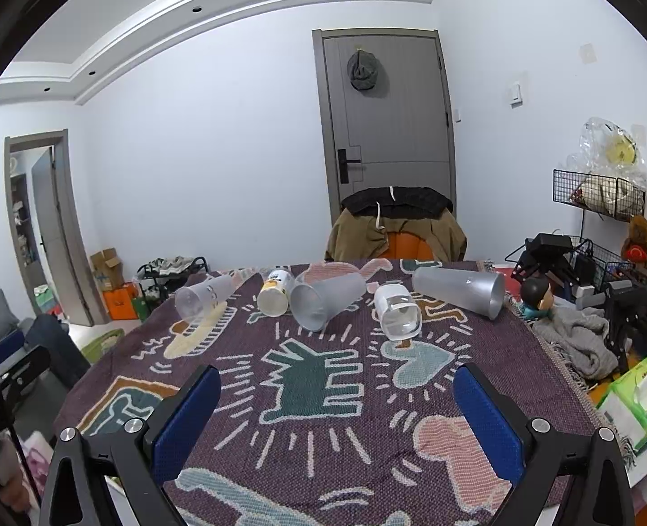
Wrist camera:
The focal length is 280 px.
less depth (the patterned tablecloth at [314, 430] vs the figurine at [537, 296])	The patterned tablecloth.
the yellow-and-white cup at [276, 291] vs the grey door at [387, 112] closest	The yellow-and-white cup.
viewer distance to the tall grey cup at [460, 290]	45.7 cm.
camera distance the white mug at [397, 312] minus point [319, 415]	11.0 cm.
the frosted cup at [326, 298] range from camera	46.6 cm.
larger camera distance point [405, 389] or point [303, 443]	Point [405, 389].
